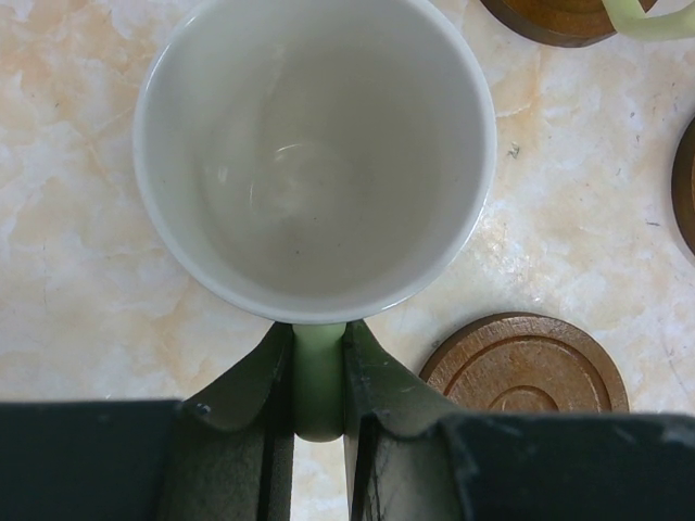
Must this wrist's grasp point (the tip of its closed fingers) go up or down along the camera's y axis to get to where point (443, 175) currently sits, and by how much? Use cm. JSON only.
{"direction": "up", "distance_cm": 4.0}

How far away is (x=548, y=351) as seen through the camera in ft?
0.750

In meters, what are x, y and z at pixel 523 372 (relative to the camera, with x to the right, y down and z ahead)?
(0.084, 0.053, 0.227)

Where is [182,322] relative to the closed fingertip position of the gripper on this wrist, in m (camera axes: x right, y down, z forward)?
(-0.065, 0.009, 0.057)

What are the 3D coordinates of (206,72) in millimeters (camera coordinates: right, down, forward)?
(-33, -44, 108)

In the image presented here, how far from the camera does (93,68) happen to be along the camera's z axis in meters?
0.195

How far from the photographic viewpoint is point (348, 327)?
0.124 metres

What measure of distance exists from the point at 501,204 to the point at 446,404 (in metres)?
0.169

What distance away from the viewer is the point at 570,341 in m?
0.229

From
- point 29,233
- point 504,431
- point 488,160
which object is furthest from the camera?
point 29,233

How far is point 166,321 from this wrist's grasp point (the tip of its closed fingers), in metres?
0.091

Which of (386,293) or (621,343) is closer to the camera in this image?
(386,293)

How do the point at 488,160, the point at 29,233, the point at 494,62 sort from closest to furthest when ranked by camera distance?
the point at 488,160
the point at 29,233
the point at 494,62

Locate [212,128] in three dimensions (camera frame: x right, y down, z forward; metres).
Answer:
(-0.035, -0.034, 0.121)

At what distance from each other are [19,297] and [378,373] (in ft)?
0.584

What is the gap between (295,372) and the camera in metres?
0.114

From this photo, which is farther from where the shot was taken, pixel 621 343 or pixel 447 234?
pixel 621 343

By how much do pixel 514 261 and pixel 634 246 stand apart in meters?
0.066

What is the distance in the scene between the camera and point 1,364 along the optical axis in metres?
0.192

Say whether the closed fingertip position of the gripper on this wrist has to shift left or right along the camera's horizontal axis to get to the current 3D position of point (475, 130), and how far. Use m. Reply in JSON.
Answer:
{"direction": "right", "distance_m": 0.037}

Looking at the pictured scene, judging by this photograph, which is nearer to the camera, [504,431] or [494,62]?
[504,431]

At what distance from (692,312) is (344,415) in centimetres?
22.7

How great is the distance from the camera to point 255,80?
122 mm

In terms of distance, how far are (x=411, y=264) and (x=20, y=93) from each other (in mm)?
188

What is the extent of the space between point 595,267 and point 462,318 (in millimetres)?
74

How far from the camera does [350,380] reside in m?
0.097

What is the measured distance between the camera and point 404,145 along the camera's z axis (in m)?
0.130
